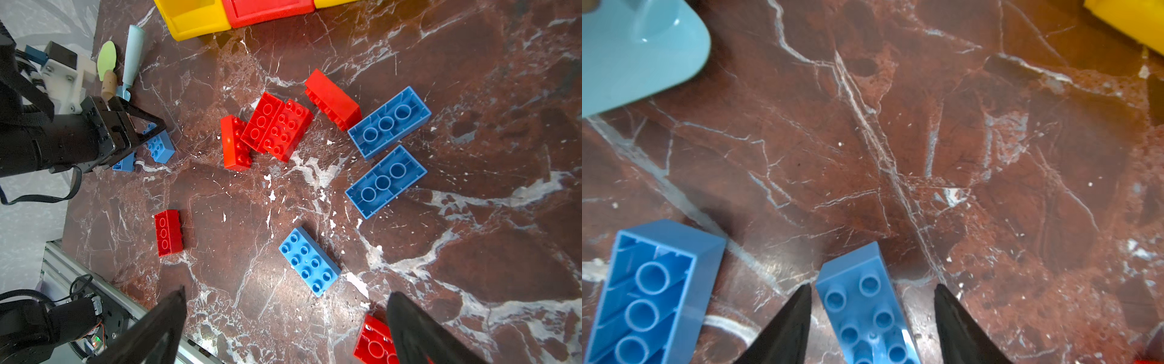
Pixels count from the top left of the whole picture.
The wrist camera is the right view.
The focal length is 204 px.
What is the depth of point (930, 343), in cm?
11.5
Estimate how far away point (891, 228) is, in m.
0.110
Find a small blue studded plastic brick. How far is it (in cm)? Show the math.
Pixel: (866, 314)
Edges: (833, 327), (898, 302)
Size in the image = sqrt((898 - 833)^2 + (327 - 302)^2) = 70 px
Real size: about 3.1 cm
Depth = focal length * real size / size in the image = 204 * 3.1 / 70 = 9.0 cm
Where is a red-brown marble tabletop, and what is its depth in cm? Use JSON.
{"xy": [928, 126], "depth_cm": 10.7}
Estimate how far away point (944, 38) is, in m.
0.104
